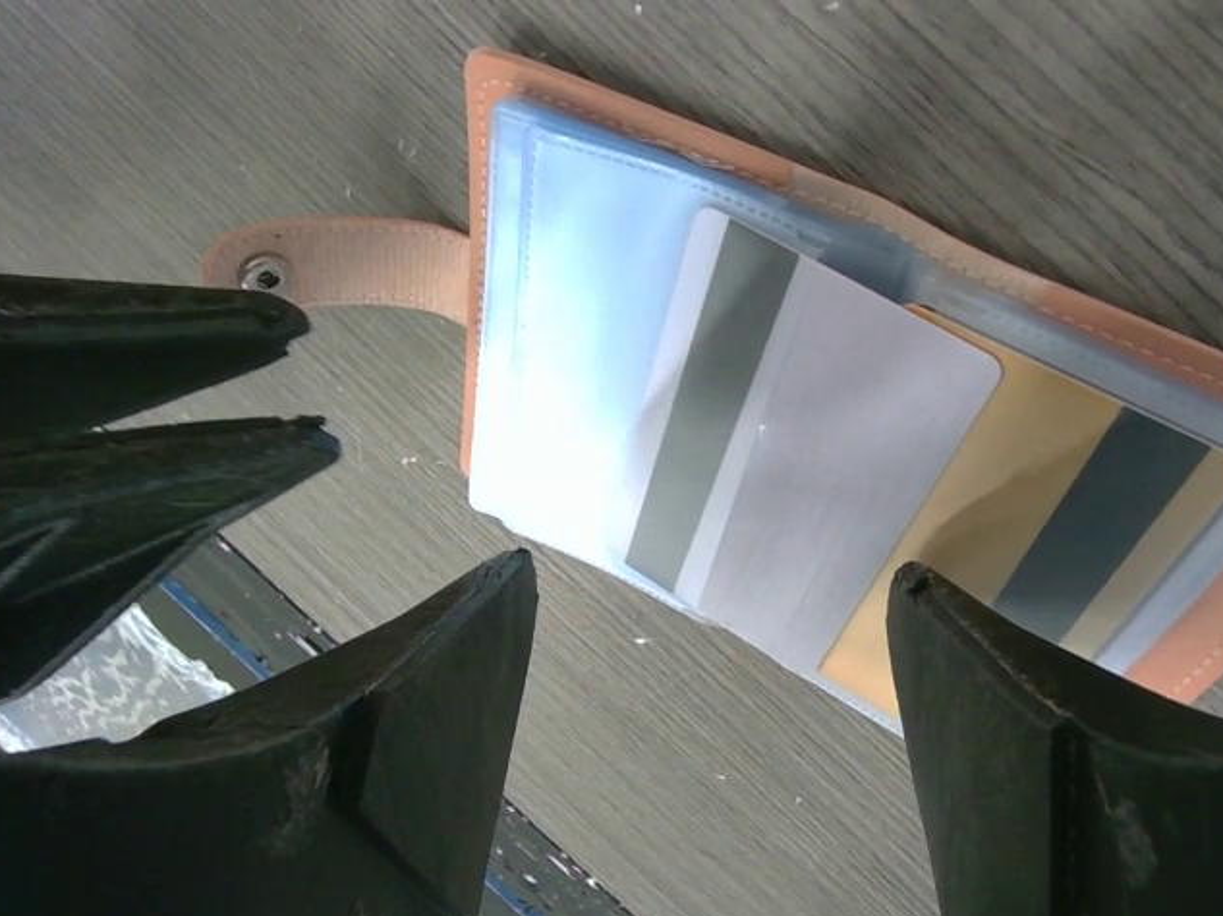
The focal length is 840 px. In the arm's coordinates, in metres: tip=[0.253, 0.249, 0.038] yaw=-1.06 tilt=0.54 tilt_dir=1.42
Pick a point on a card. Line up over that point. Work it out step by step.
Card: pixel (816, 391)
Spot straight below the gripper: (746, 525)
Gap right in the image ≈ 0.013 m
Gap up in the image ≈ 0.033 m
Image right, in the arm's axes = (cos(yaw), sin(yaw)) = (cos(-1.06), sin(-1.06)) = (0.489, -0.872)
Image up, in the arm's axes = (-sin(yaw), cos(yaw)) = (0.872, 0.489)
Move = gap right * image right + gap up * image up = 0.013 * (0.489, -0.872) + 0.033 * (0.872, 0.489) = (0.035, 0.005) m
New position = tip + move = (0.253, 0.249) + (0.035, 0.005) = (0.288, 0.254) m
Length of the move = sqrt(0.035^2 + 0.005^2) = 0.035 m
Lined up to begin with (within 0.02 m)? 0.035 >= 0.02, so no
